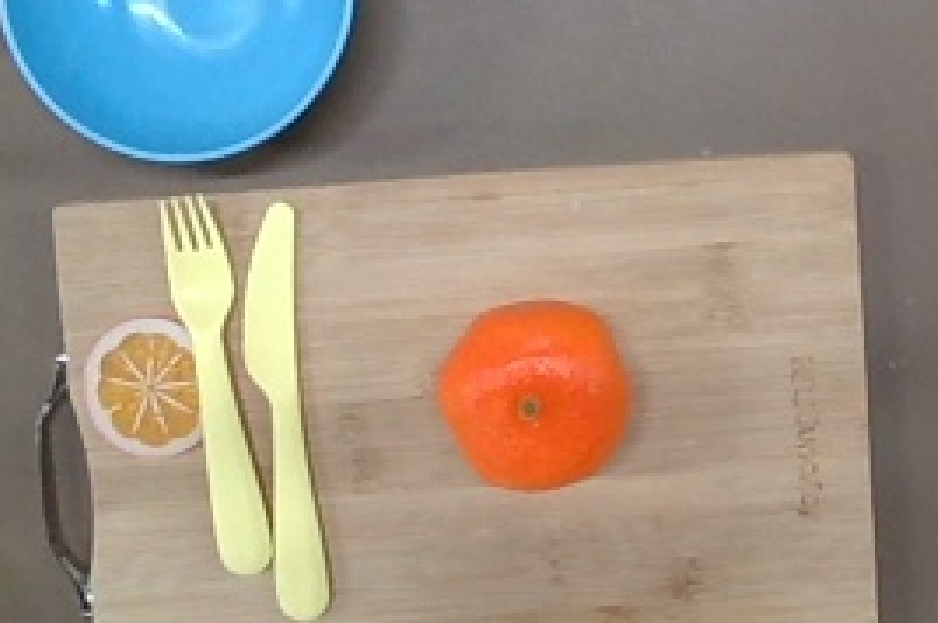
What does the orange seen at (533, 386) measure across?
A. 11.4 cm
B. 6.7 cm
B
